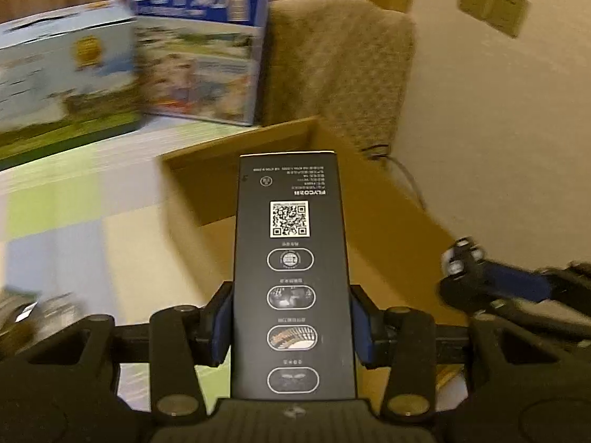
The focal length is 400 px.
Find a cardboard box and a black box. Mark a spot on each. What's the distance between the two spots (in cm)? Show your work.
Cardboard box: pixel (46, 84), depth: about 46.9 cm
Black box: pixel (293, 341), depth: about 12.8 cm
Offset in the image plane: about 41.3 cm
Depth offset = 46.9 - 12.8 = 34.1 cm
Straight-line distance = sqrt(offset in the image plane^2 + depth offset^2) = sqrt(41.3^2 + 34.1^2) = 53.6 cm
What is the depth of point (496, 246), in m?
0.847
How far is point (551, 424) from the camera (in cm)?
4.7
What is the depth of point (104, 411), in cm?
5.4
